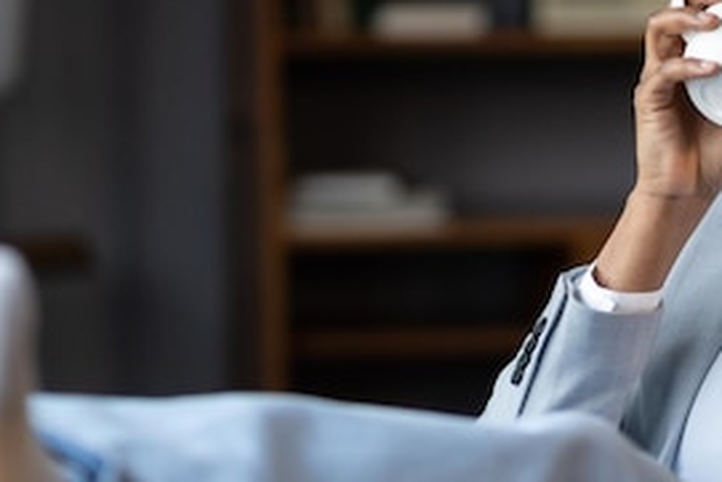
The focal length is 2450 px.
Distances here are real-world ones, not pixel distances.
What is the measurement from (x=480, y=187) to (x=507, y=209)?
0.21 feet

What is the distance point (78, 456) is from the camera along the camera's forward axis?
1.03m

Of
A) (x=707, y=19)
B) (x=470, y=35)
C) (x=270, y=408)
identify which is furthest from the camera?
(x=470, y=35)

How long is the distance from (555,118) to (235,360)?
684 mm

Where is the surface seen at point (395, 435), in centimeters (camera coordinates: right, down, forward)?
(2, 9, 113)

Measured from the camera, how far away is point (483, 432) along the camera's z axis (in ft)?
3.80

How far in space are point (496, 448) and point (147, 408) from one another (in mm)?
181

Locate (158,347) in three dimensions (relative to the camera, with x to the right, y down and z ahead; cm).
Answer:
(-34, 18, 418)

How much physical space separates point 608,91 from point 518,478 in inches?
120

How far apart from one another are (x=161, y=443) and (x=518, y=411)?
2.49 ft

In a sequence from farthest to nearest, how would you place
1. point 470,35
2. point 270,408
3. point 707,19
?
point 470,35 > point 707,19 > point 270,408

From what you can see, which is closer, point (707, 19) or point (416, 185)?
point (707, 19)

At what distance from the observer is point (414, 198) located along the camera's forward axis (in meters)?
3.95

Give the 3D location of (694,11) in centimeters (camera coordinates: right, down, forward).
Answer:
(24, -17, 179)

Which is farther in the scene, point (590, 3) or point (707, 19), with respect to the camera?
point (590, 3)

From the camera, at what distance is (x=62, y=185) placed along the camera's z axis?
13.5ft

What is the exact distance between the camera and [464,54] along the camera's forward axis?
3.96 metres

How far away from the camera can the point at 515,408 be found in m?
1.79

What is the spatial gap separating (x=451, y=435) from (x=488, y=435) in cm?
3

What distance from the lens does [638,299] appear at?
5.74 ft

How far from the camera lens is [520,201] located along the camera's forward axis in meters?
4.16

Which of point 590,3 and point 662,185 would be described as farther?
point 590,3

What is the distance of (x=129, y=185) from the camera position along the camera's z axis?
4.13 m
